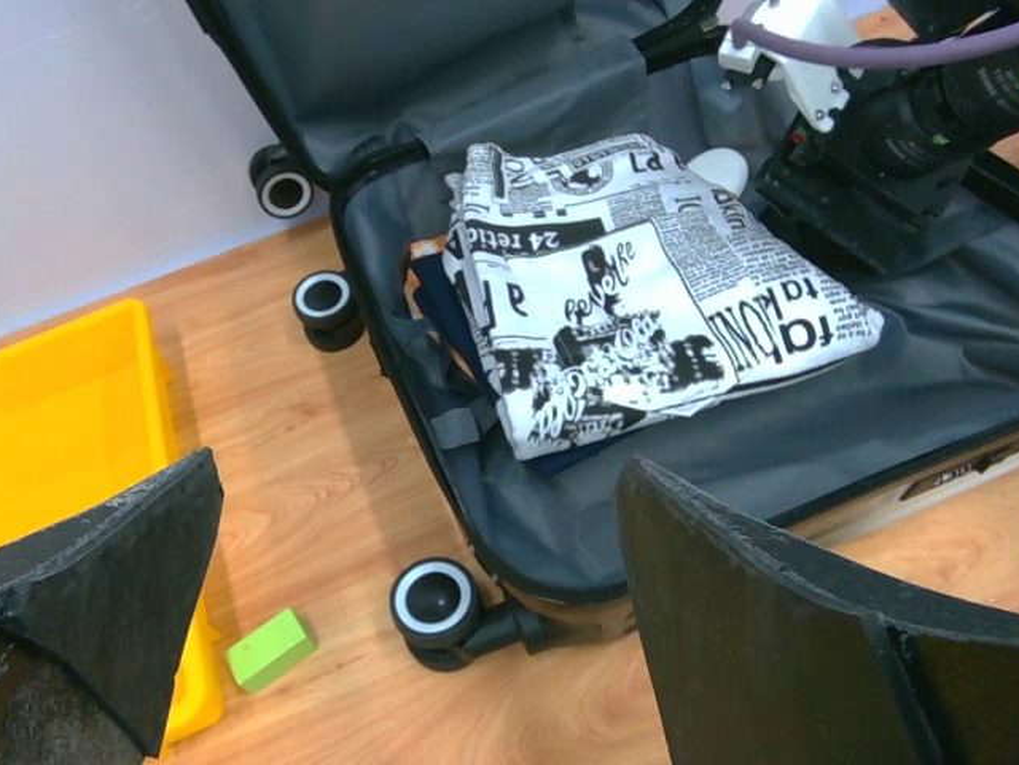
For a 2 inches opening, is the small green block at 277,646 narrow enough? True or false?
True.
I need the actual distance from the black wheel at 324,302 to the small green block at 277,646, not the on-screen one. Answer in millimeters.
Looks like 279 millimeters.
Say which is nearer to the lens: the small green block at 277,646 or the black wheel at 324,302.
The small green block, it seems.
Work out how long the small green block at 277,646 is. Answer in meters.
Around 0.051 meters long.
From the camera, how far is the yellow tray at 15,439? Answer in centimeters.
The yellow tray at 15,439 sits about 60.8 centimeters away.
